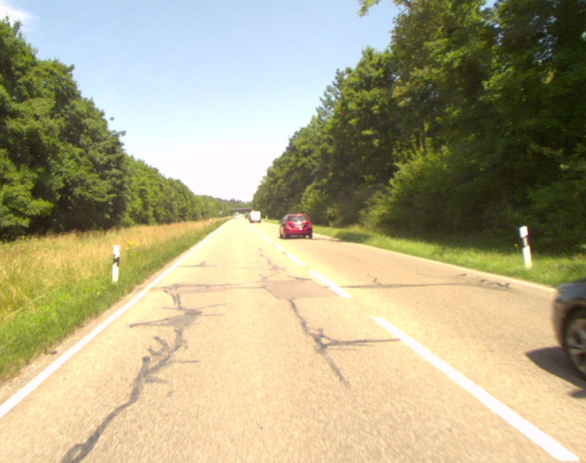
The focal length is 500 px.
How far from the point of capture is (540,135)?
56.8 ft

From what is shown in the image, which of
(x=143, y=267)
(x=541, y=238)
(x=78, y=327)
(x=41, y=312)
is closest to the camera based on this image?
(x=78, y=327)

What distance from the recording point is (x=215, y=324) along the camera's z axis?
24.9 feet

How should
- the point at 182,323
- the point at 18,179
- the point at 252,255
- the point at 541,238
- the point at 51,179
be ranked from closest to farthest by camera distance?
the point at 182,323 → the point at 541,238 → the point at 252,255 → the point at 18,179 → the point at 51,179

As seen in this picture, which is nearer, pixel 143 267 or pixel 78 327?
pixel 78 327

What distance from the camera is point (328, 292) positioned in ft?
36.4

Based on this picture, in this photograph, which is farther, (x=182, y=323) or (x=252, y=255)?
(x=252, y=255)

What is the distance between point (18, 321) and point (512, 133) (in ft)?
59.6

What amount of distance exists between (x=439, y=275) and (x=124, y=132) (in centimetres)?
3606

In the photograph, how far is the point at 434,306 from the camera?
9529mm

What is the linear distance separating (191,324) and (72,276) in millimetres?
6279

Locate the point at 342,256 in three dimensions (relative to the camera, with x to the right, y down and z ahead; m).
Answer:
(1.79, 0.98, 20.30)

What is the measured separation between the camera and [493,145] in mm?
20245

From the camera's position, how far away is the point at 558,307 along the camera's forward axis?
9.43 m

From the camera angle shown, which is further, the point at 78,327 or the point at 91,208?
the point at 91,208

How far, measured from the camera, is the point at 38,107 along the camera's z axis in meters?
32.3

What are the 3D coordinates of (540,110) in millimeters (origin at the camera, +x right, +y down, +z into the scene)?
(8445, -4229, 18508)

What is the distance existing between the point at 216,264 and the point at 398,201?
18665 mm

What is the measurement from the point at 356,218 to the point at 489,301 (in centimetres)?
3450

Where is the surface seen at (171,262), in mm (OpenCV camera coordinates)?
(-4235, 1040, 16566)

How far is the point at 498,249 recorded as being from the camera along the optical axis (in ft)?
65.7

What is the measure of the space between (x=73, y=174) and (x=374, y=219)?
23.1m

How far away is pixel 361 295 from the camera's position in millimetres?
10848
